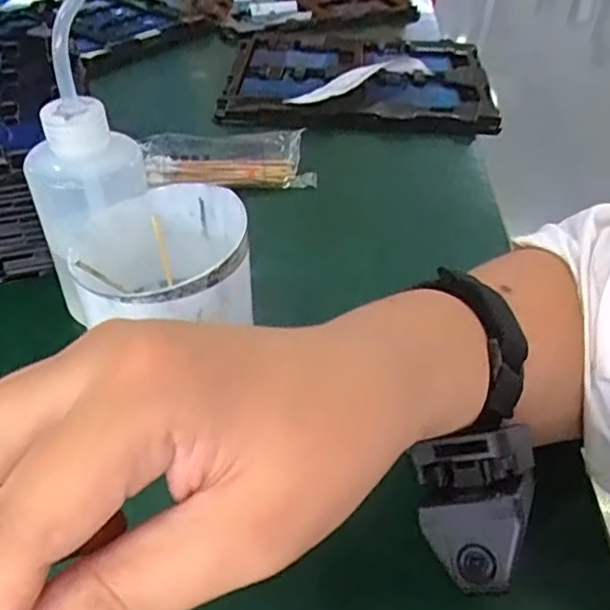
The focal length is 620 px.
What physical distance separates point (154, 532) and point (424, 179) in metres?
0.451

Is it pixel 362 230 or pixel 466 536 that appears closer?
pixel 466 536

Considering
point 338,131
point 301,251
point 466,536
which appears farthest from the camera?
point 338,131

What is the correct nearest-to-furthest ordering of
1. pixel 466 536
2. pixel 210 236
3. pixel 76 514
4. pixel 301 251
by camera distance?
pixel 76 514 → pixel 466 536 → pixel 210 236 → pixel 301 251

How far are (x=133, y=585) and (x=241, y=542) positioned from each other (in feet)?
0.081

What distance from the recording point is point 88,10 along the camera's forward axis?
0.767 metres

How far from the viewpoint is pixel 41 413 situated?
138mm

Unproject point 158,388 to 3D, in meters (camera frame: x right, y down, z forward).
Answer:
(-0.030, 0.017, 0.128)

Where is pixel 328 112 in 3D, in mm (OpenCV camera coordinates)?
(22, -179, 575)

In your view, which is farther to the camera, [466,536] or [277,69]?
[277,69]

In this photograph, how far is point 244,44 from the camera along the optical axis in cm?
69.6

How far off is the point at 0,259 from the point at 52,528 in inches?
12.86

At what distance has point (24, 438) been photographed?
0.452ft

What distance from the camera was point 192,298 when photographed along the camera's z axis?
0.277m

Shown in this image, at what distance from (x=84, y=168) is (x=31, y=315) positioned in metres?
0.111

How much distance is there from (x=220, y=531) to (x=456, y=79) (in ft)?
1.943

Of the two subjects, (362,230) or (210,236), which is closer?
(210,236)

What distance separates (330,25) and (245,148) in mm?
307

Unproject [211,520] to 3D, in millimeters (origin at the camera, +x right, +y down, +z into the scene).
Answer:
(-20, 47, 134)

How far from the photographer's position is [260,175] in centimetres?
50.3

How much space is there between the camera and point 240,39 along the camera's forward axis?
2.319 feet

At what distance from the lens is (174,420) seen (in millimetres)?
129

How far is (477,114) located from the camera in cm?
57.5
